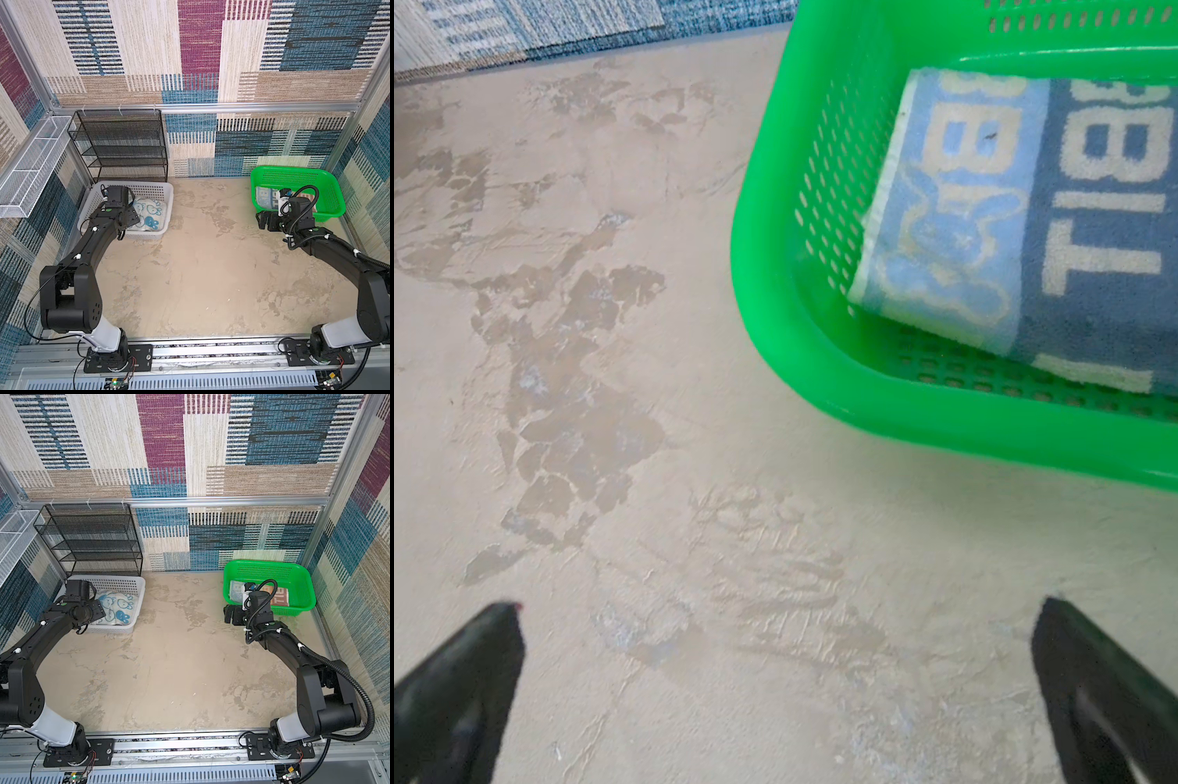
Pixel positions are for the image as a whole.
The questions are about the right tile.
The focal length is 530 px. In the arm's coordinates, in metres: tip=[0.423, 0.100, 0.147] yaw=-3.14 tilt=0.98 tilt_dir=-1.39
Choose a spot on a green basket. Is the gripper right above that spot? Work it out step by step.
Green basket: pixel (768, 330)
Spot straight below the gripper: (857, 638)
Gap right in the picture ≈ -0.009 m
Gap up in the picture ≈ 0.076 m
Picture right, in the arm's axes = (cos(yaw), sin(yaw)) = (cos(-3.14), sin(-3.14)) = (-1.000, -0.002)
Picture up, in the arm's axes = (-sin(yaw), cos(yaw)) = (0.002, -1.000)
Move = gap right × picture right + gap up × picture up = -0.009 × (-1.000, -0.002) + 0.076 × (0.002, -1.000) = (0.009, -0.076) m
Goal = tip + move = (0.423, 0.100) + (0.009, -0.076) = (0.432, 0.024) m
Distance to move = √(0.009² + (-0.076)²) = 0.077 m
Lined up (within 0.02 m)? 0.077 ≥ 0.02, so no
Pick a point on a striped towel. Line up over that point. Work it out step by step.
Striped towel: pixel (1173, 243)
Spot straight below the gripper: (857, 638)
Gap right in the picture ≈ 0.139 m
Gap up in the picture ≈ 0.130 m
Picture right, in the arm's axes = (cos(yaw), sin(yaw)) = (cos(-3.14), sin(-3.14)) = (-1.000, -0.002)
Picture up, in the arm's axes = (-sin(yaw), cos(yaw)) = (0.002, -1.000)
Move = gap right × picture right + gap up × picture up = 0.139 × (-1.000, -0.002) + 0.130 × (0.002, -1.000) = (-0.139, -0.130) m
Goal = tip + move = (0.423, 0.100) + (-0.139, -0.130) = (0.284, -0.030) m
Distance to move = √((-0.139)² + (-0.130)²) = 0.190 m
Lined up to begin with (within 0.02 m)? 0.190 ≥ 0.02, so no
